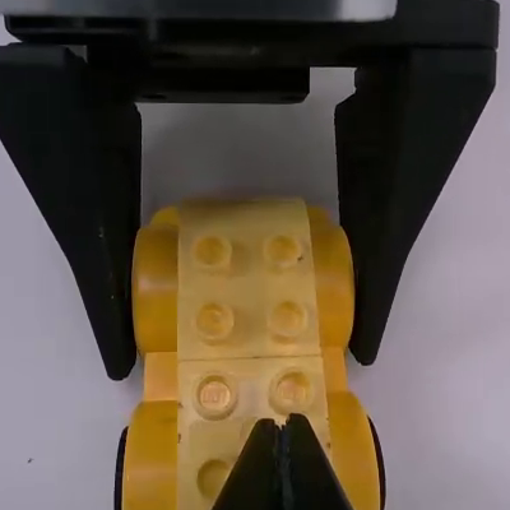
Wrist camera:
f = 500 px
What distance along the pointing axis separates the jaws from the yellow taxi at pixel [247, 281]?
2.9 cm.
